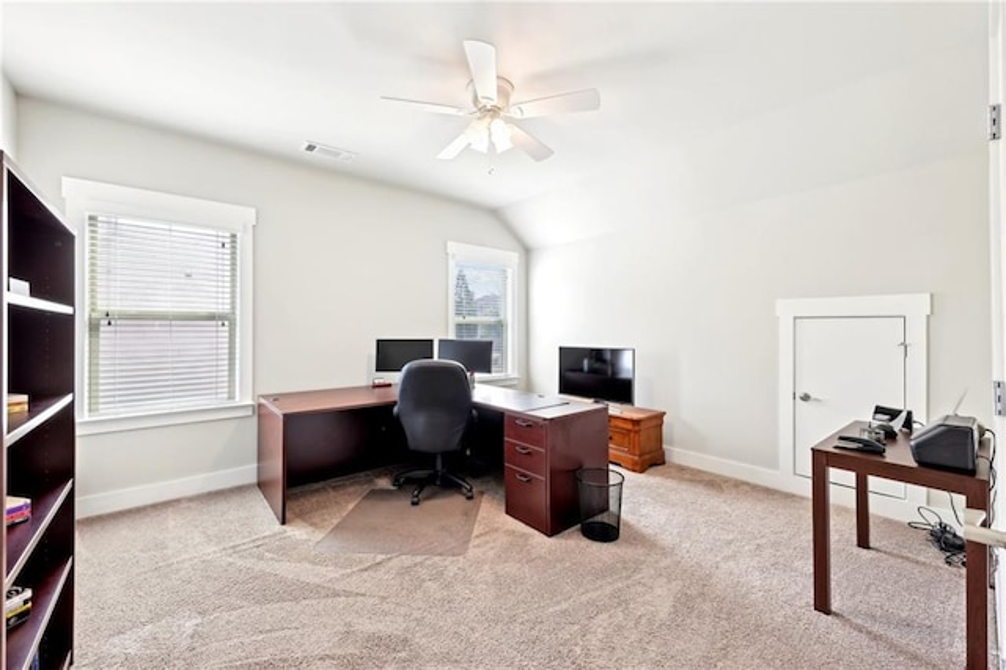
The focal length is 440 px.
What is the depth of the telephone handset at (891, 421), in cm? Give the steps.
Edge pixels: (870, 420), (913, 420)
Real span ~ 23.2 cm
Span in the image = 913 - 870 = 43 px
Distance = focal length * real span / span in the image = 440 * 23.2 / 43 = 237.4 cm
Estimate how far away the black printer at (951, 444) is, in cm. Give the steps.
Edge pixels: (909, 443), (980, 443)
Real span ~ 27.7 cm
Span in the image = 980 - 909 = 71 px
Distance = focal length * real span / span in the image = 440 * 27.7 / 71 = 171.7 cm
